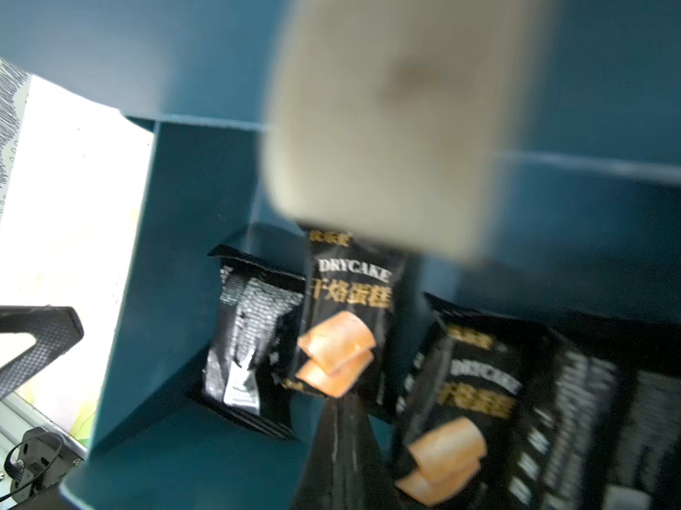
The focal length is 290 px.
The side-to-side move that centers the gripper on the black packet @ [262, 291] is 3.6 cm left.
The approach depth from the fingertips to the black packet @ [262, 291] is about 4.8 cm.
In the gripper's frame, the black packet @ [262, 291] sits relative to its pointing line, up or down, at 1.3 cm up.
